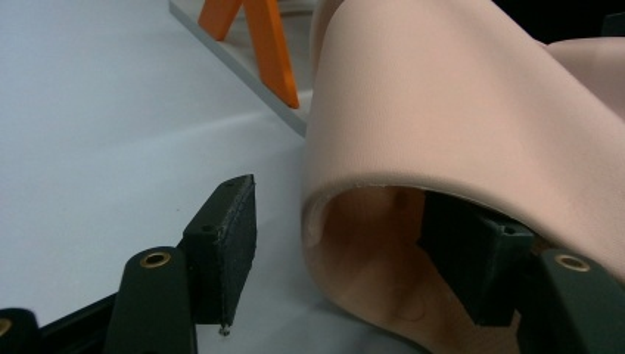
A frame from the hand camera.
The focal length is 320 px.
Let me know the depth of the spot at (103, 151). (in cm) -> The spot at (103, 151) appears at a camera distance of 17.3 centimeters.
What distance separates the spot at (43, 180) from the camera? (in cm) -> The spot at (43, 180) appears at a camera distance of 15.2 centimeters.
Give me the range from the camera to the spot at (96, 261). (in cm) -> The distance between the lens and the spot at (96, 261) is 13.0 centimeters.
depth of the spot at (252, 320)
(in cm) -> Judging by eye, the spot at (252, 320) is 12.5 centimeters from the camera.
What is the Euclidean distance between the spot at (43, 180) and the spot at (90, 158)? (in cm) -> The vector from the spot at (43, 180) to the spot at (90, 158) has a length of 2.3 centimeters.
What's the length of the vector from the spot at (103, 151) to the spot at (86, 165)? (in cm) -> The estimated distance from the spot at (86, 165) to the spot at (103, 151) is 1.3 centimeters.
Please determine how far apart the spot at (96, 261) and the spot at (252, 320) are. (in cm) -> As the crow flies, the spot at (96, 261) to the spot at (252, 320) is 6.8 centimeters.
